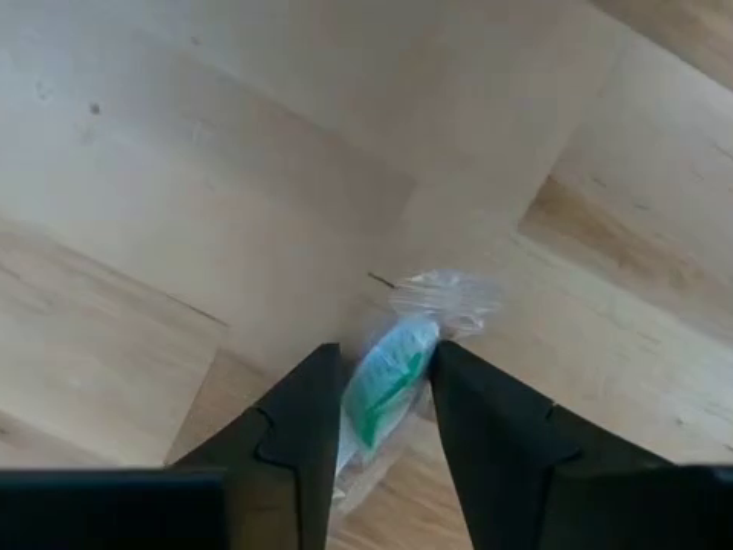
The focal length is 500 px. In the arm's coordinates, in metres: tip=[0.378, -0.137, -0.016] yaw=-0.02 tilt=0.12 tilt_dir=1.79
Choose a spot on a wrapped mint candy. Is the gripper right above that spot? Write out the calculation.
Wrapped mint candy: pixel (382, 381)
Going straight down, the gripper lands at: (394, 358)
Offset right in the image ≈ -0.003 m
Offset up in the image ≈ 0.000 m
Image right, in the arm's axes = (cos(yaw), sin(yaw)) = (cos(-0.02), sin(-0.02)) = (1.000, -0.020)
Image up, in the arm's axes = (-sin(yaw), cos(yaw)) = (0.020, 1.000)
Move = offset right * image right + offset up * image up = -0.003 * (1.000, -0.020) + 0.000 * (0.020, 1.000) = (-0.003, 0.000) m
Goal = tip + move = (0.378, -0.137) + (-0.003, 0.000) = (0.375, -0.137) m
Distance to move = sqrt((-0.003)^2 + 0.000^2) = 0.003 m
Lined up (within 0.02 m)? 0.003 < 0.02, so yes
